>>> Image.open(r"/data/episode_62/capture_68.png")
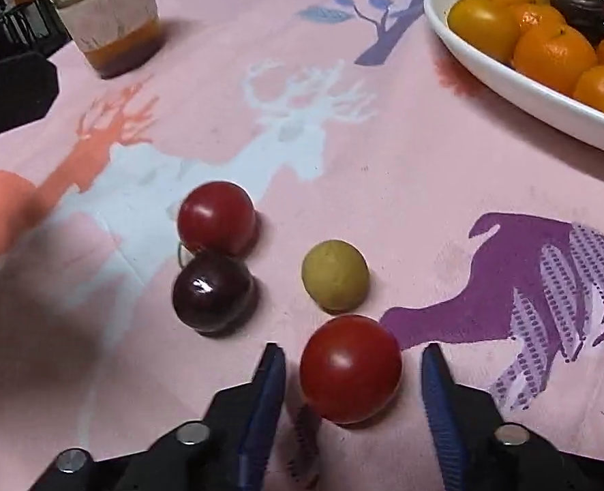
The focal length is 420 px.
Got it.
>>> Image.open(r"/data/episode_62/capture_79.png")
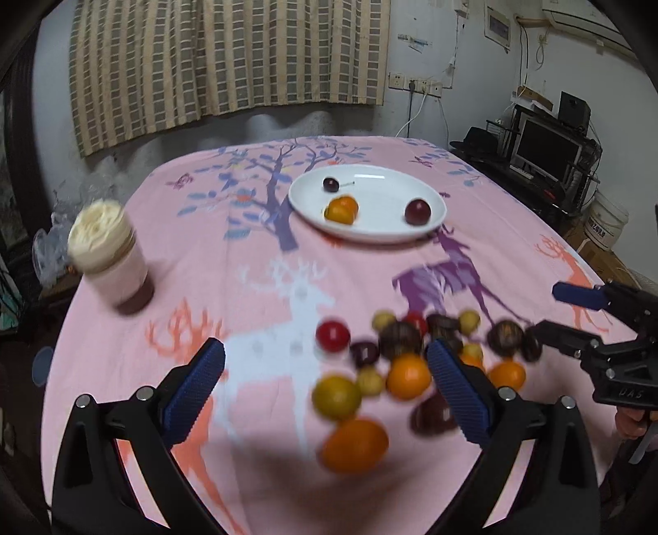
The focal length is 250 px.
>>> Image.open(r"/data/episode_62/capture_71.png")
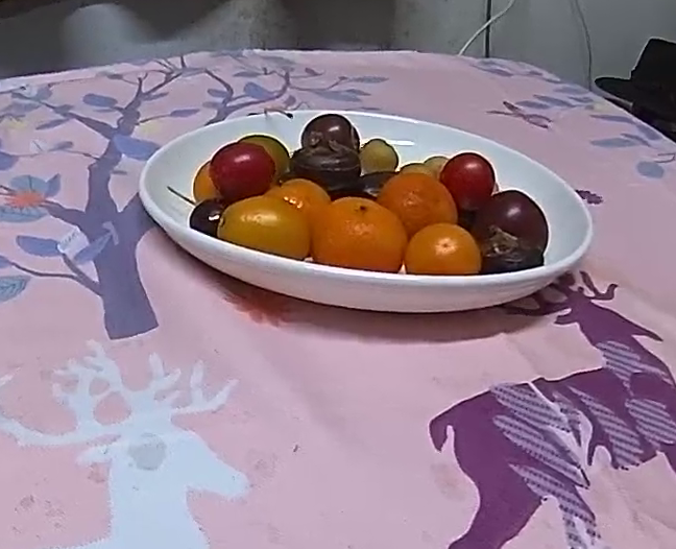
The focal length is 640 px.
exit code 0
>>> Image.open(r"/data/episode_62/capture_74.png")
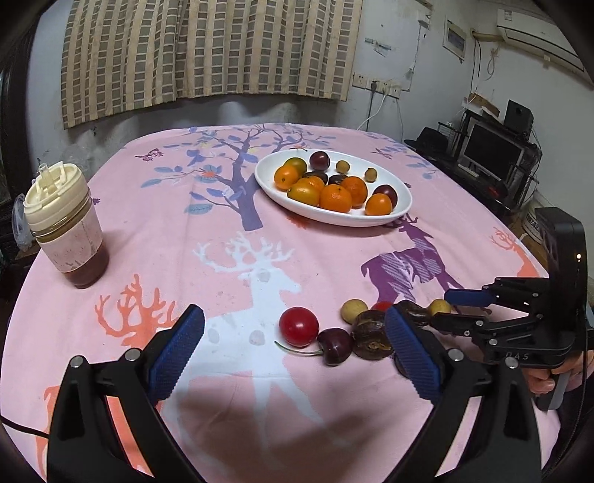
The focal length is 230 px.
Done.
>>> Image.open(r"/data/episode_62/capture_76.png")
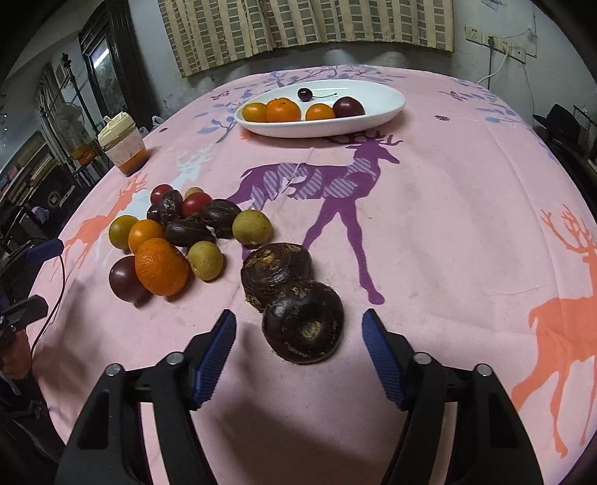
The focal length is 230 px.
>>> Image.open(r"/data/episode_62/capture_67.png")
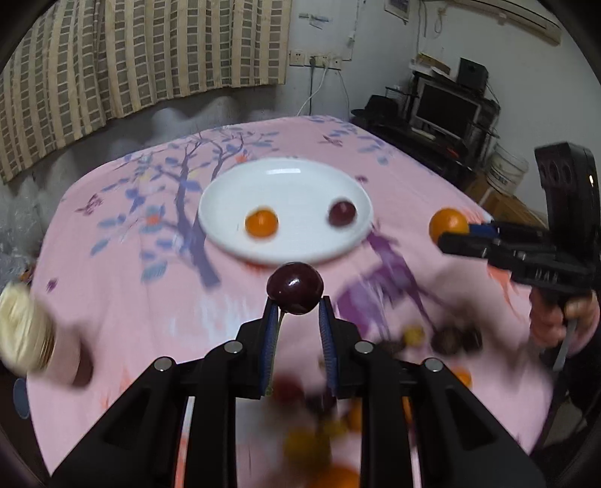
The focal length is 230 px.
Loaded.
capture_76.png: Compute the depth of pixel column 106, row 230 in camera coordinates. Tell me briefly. Looks like 240 mm.
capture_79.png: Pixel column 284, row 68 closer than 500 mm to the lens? no
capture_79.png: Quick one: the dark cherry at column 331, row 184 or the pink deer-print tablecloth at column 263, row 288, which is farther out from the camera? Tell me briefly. It would be the dark cherry.
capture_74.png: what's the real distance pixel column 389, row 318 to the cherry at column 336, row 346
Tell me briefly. I get 61 mm.
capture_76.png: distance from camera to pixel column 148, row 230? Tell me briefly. Depth: 164 mm.
